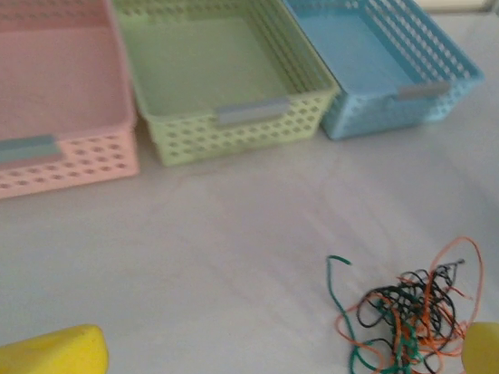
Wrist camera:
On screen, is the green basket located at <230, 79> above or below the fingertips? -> The green basket located at <230, 79> appears above the fingertips in the photo.
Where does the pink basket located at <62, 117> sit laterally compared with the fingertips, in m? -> Close to 0.251 m left.
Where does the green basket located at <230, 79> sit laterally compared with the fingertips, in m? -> Close to 0.070 m left.
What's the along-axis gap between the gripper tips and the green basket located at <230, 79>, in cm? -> Approximately 44.3 cm.
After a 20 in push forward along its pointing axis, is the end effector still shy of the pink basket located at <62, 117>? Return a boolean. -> false
